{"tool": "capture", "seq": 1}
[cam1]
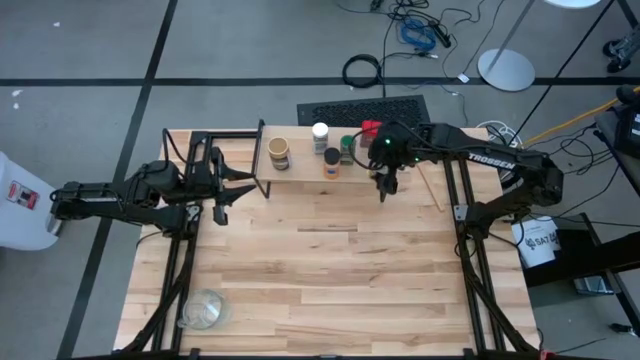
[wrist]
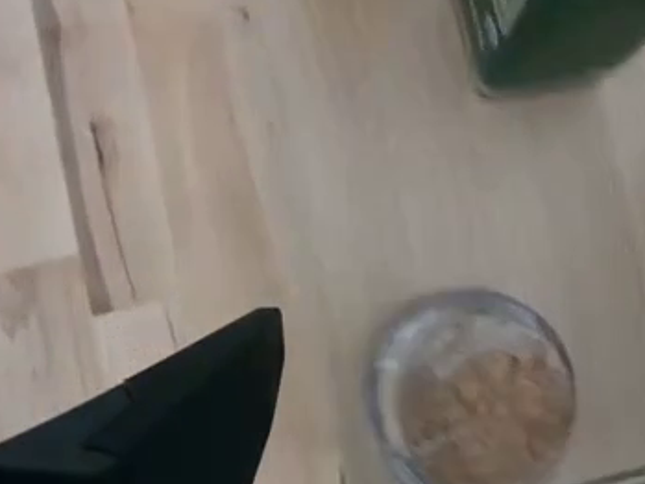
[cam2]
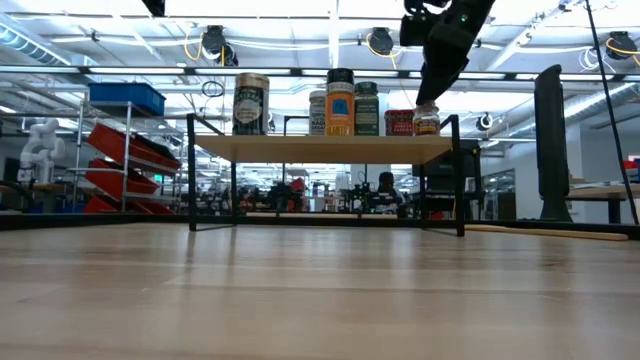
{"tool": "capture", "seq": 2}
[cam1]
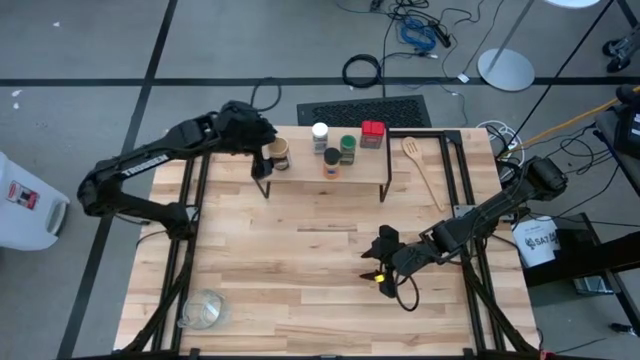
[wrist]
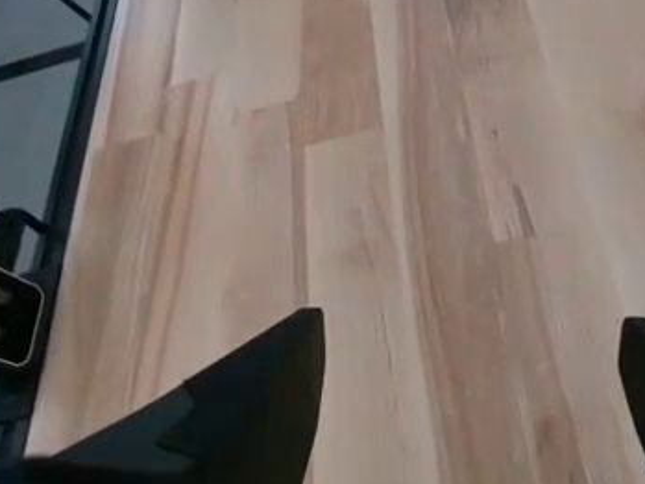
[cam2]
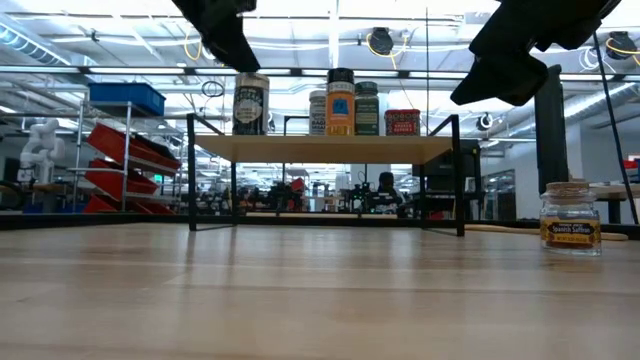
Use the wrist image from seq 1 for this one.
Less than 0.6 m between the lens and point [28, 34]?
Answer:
Yes.
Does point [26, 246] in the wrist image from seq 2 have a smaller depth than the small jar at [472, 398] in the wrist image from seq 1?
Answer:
No.
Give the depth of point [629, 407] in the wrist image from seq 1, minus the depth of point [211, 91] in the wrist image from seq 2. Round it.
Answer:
-0.22 m.
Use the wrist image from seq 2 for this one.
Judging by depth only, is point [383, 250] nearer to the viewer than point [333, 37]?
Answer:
Yes.
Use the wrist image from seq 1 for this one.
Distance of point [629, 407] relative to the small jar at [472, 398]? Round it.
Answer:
0.08 m.
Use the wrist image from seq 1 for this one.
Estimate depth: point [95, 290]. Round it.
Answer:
0.31 m.
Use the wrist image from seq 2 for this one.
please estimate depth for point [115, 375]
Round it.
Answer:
0.30 m.
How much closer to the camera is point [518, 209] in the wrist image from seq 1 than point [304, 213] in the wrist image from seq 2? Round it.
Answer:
0.14 m.
